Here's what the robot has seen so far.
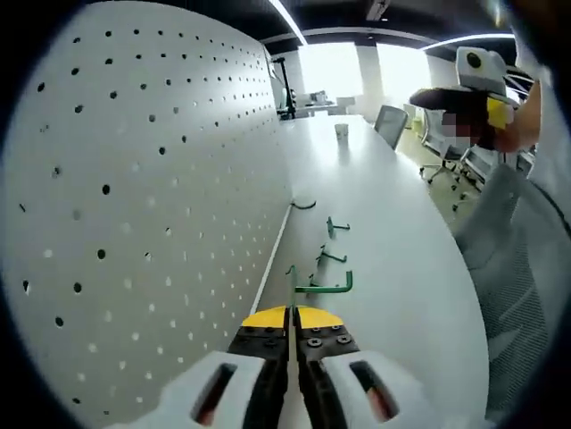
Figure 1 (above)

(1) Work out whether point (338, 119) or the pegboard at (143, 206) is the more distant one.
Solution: point (338, 119)
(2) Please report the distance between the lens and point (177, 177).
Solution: 122 mm
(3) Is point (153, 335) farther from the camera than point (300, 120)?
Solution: nope
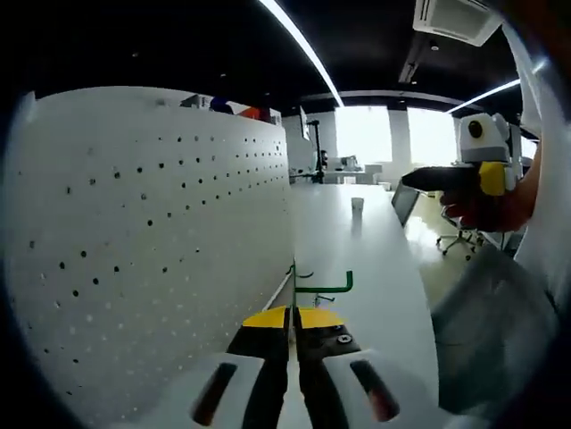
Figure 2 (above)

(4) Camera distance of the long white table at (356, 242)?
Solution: 640 mm
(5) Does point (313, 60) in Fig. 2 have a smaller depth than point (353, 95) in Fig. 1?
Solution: yep
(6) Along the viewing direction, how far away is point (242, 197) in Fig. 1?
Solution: 222 mm
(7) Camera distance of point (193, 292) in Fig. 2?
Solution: 196 mm
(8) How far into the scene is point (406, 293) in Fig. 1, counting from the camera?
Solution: 217 mm
